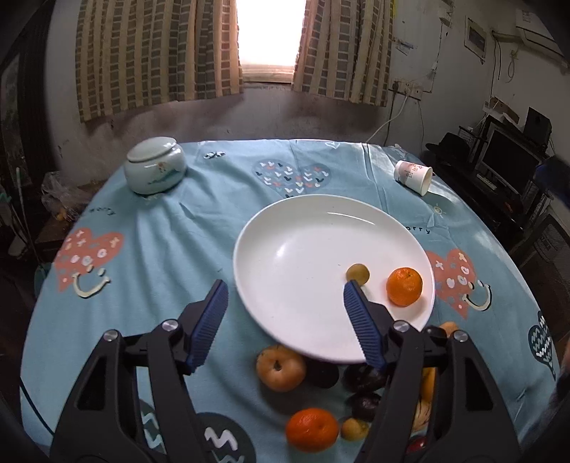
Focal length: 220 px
Input: Could you estimate how far the small olive-green fruit seen at column 358, row 273 is from the camera? Reply in plain English.
Output: The camera is 0.24m from the small olive-green fruit seen at column 358, row 273.
Input: Which of the round orange tangerine seen at column 404, row 286 and the light-blue patterned tablecloth seen at column 170, row 228 is at the greater distance from the camera? Reply in plain English.
Output: The light-blue patterned tablecloth, by depth.
Input: depth of point column 338, row 372
Reply in plain English.
Output: Point column 338, row 372 sits about 0.17m away.
Input: Compare the depth of point column 390, row 182 and the tan pear-like fruit seen at column 280, row 367. Which is farther? Reply in plain English.
Output: The more distant is point column 390, row 182.
Input: Distance from camera to point column 363, row 156 minus distance to point column 399, row 339: what is it? Reply in plain English.
Output: The gap is 0.48m.
Input: camera to point column 356, row 89 distance pls
Reply in plain English.
Output: 0.74m or so.
